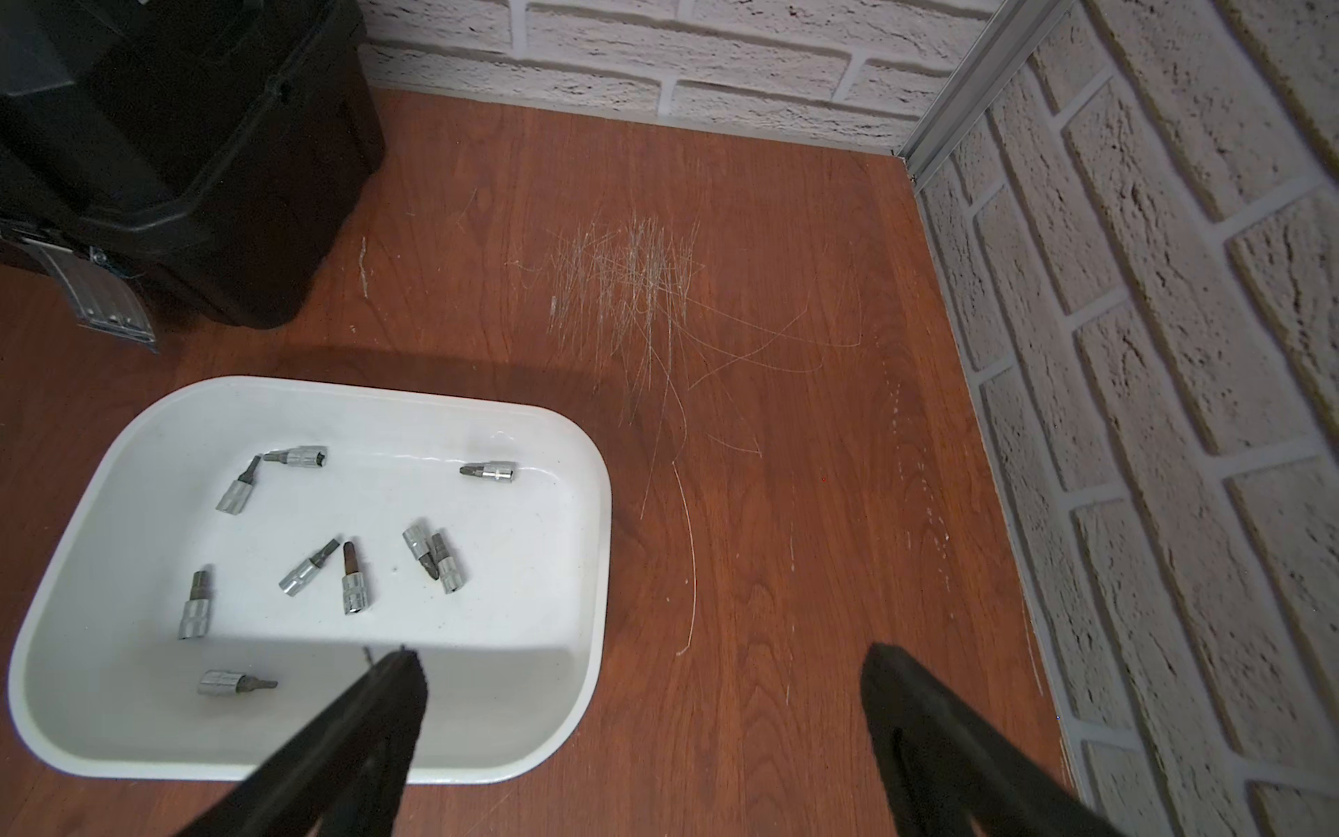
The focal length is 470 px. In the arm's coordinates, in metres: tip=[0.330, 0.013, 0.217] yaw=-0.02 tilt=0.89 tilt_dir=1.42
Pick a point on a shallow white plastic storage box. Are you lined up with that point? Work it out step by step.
Shallow white plastic storage box: at (109, 710)
Where the gripper would land if it went straight down: (602, 651)
Error right in the image ~ -0.223 m
Error up in the image ~ -0.025 m
Image right, in the arm's axes = (cos(yaw), sin(yaw)) = (cos(-0.02), sin(-0.02)) = (1.000, -0.020)
Image up, in the arm's axes = (-sin(yaw), cos(yaw)) = (0.020, 1.000)
Move = error right * image right + error up * image up = -0.223 * (1.000, -0.020) + (-0.025) * (0.020, 1.000) = (-0.224, -0.021) m
New position = tip + move = (0.330, 0.013) + (-0.224, -0.021) = (0.106, -0.008) m
Distance to move = sqrt((-0.224)**2 + (-0.021)**2) = 0.225 m
Lined up (within 0.02 m)? 0.225 >= 0.02, so no
